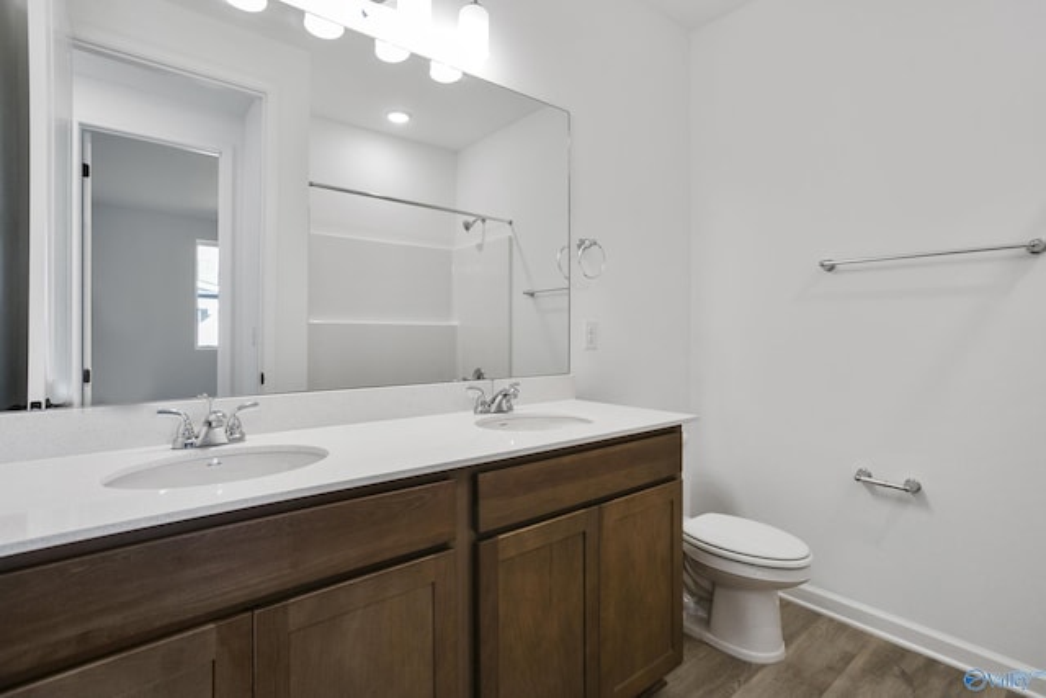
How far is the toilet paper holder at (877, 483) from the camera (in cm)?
182.2
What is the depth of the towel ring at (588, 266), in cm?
200.2
